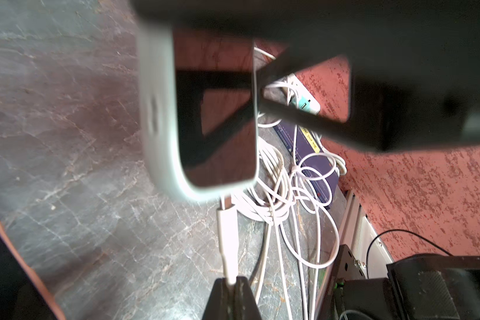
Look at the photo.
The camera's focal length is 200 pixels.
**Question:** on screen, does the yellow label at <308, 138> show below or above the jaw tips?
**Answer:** Above.

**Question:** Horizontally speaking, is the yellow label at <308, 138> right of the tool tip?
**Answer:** Yes.

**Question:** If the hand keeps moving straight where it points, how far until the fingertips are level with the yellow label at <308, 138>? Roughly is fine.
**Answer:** ~14 in.

